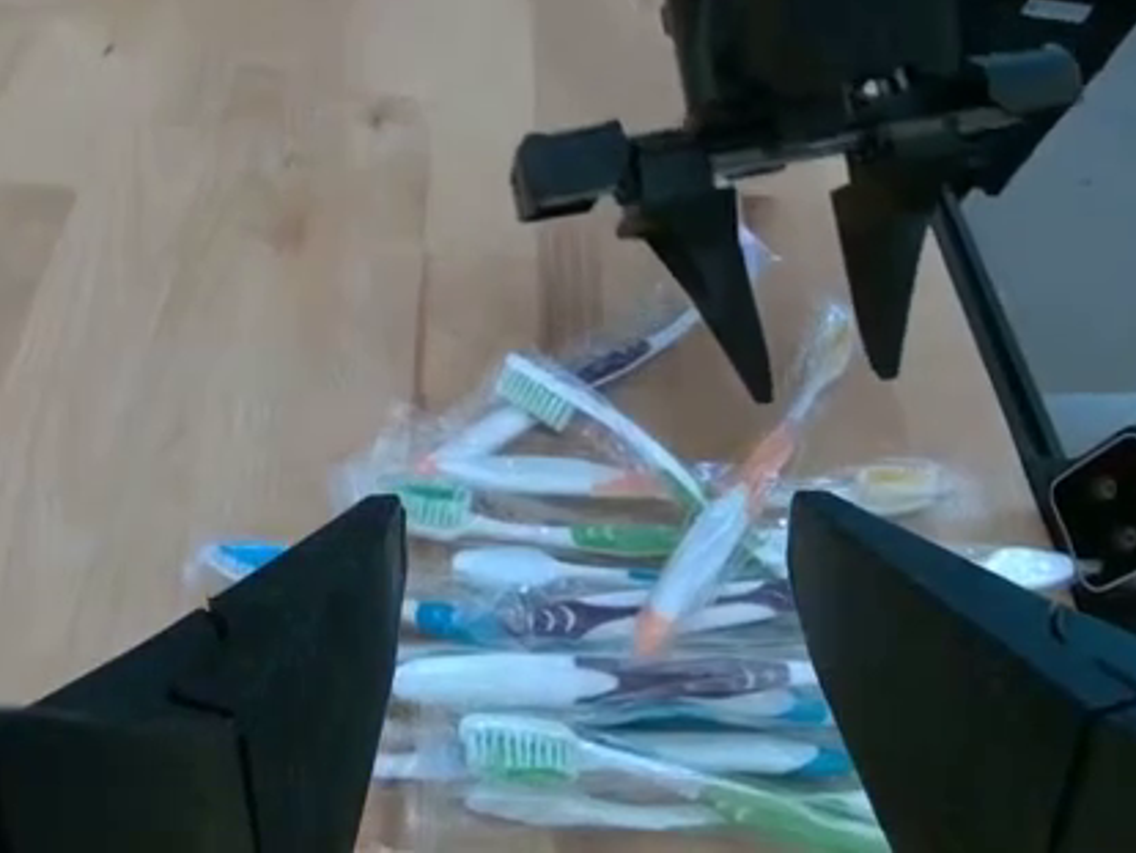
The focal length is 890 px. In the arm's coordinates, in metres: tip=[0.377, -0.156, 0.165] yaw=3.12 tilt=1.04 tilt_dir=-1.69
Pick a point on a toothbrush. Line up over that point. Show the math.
Toothbrush: pixel (522, 747)
Spot straight below the gripper: (449, 815)
Gap right in the image ~ 0.015 m
Gap up in the image ~ 0.011 m
Image right, in the arm's axes = (cos(yaw), sin(yaw)) = (cos(3.12), sin(3.12)) = (-1.000, 0.022)
Image up, in the arm's axes = (-sin(yaw), cos(yaw)) = (-0.022, -1.000)
Move = gap right * image right + gap up * image up = 0.015 * (-1.000, 0.022) + 0.011 * (-0.022, -1.000) = (-0.015, -0.011) m
Target = tip + move = (0.377, -0.156) + (-0.015, -0.011) = (0.362, -0.167) m
Distance to move = sqrt((-0.015)**2 + (-0.011)**2) = 0.019 m
Lined up to begin with (within 0.02 m)? 0.019 < 0.02, so yes
